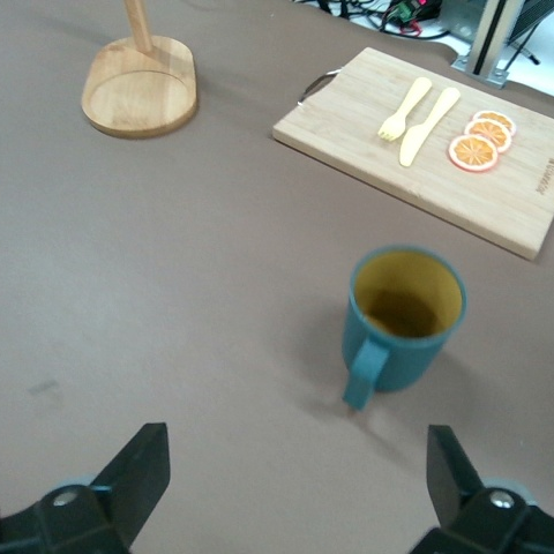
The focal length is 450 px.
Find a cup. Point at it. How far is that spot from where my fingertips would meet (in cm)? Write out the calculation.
Where the fingertips would meet: pixel (297, 451), depth ≈ 16.4 cm
Cup: pixel (407, 294), depth ≈ 37.4 cm
Forward = object depth − fingertip depth = 37.4 − 16.4 = 21.0 cm
Right of the fingertips ≈ 7.9 cm
Down from the fingertips ≈ -5.1 cm
Distance = √(forward² + right² + down²) = √(21.0² + 7.9² + (-5.1)²) = 23.0 cm
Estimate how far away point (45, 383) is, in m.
0.354
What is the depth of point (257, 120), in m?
0.563
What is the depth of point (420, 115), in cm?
56.0
